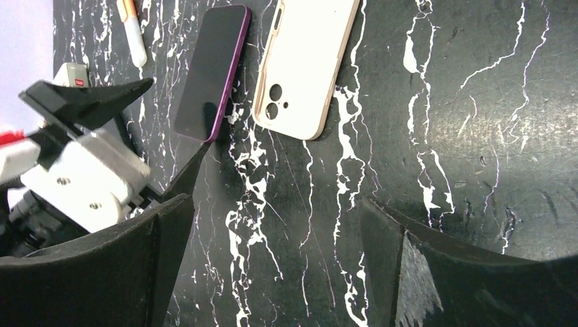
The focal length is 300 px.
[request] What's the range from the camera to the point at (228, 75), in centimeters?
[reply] 30.1 cm, roughly.
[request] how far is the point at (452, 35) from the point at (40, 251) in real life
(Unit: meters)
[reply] Roughly 0.237 m in a straight line.
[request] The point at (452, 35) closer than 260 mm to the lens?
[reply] Yes
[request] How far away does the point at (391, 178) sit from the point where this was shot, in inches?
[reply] 8.5 in from the camera.
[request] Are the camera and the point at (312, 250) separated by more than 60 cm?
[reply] No
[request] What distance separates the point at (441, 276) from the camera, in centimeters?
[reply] 6.9 cm from the camera.
